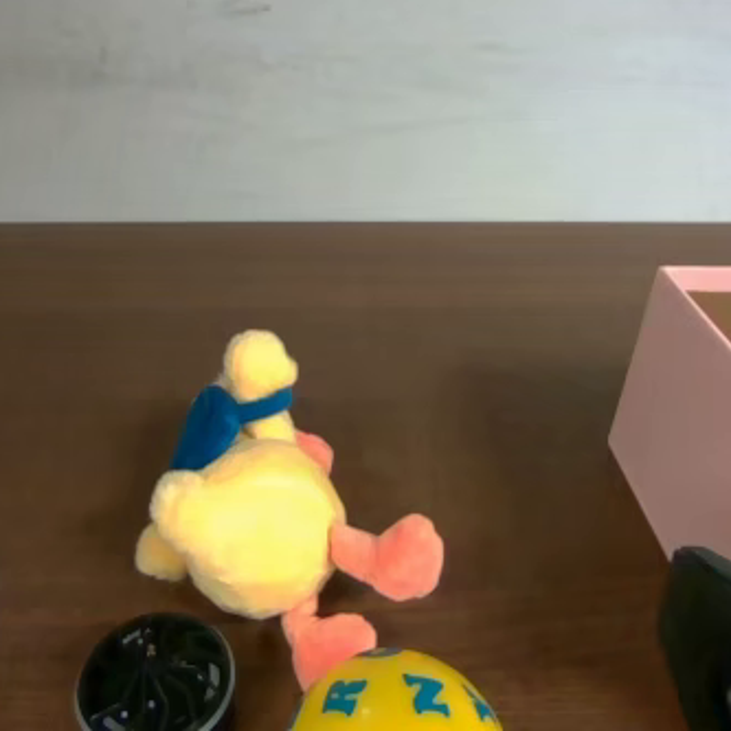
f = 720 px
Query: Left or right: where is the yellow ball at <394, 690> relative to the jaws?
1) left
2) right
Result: 2
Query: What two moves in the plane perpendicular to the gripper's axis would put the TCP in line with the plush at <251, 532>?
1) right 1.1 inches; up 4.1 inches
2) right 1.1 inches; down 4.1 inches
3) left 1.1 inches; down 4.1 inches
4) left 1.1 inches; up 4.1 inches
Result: 3
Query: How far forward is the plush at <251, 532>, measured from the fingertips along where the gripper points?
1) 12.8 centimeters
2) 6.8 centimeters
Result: 1
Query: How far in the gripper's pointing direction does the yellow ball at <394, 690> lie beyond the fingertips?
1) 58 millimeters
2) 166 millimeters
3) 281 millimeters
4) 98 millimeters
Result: 1
